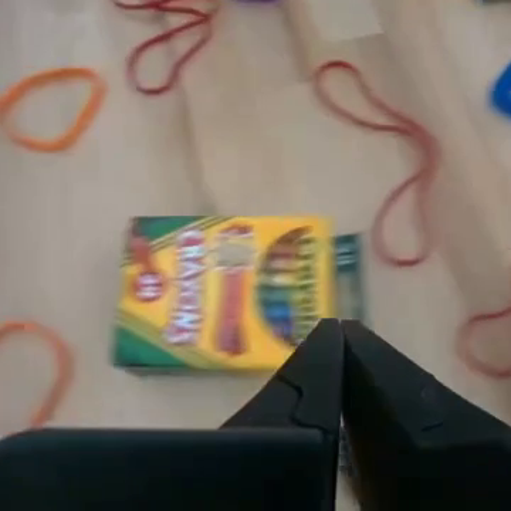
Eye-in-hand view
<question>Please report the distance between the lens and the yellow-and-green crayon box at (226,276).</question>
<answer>The depth is 21.0 cm.</answer>
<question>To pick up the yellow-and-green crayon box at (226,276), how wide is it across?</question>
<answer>I'd say 9.6 cm.</answer>
